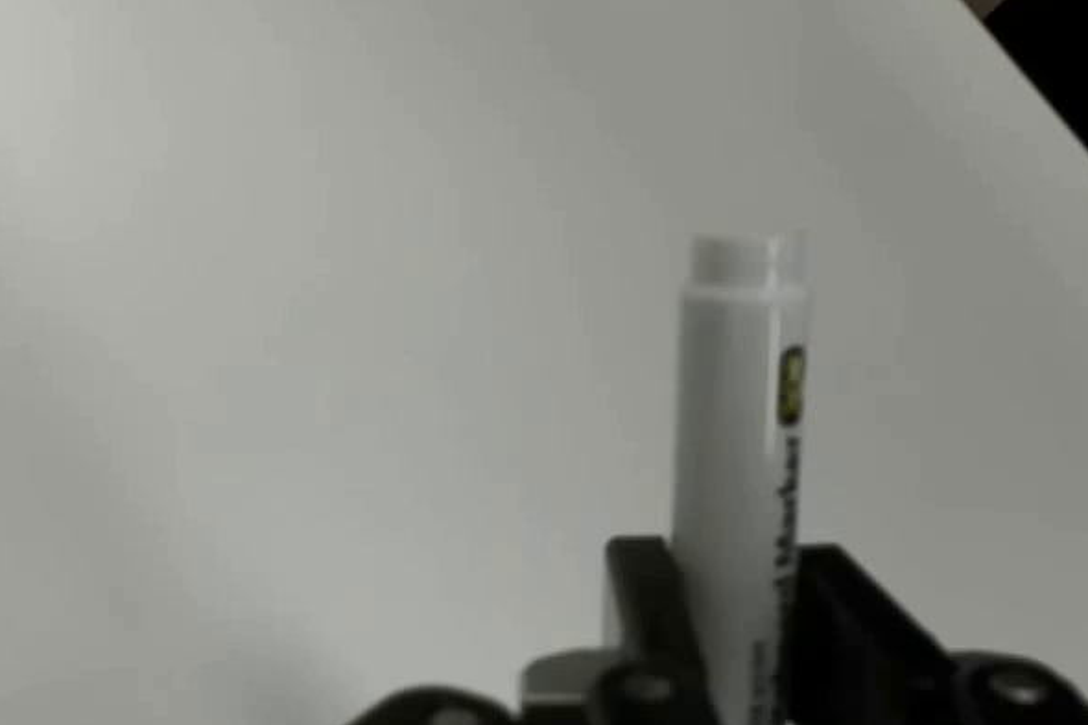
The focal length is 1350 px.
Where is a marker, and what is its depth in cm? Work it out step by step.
Position in the image: (734, 410)
Edges: (674, 508), (795, 514)
Size in pixels = √((795 - 674)² + (514 - 508)²) = 121 px
True size ≈ 1.5 cm
Distance = focal length × true size / size in pixels = 1350 × 1.5 / 121 = 16.7 cm
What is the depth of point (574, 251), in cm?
33.3
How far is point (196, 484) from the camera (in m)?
0.286
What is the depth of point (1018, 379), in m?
0.363
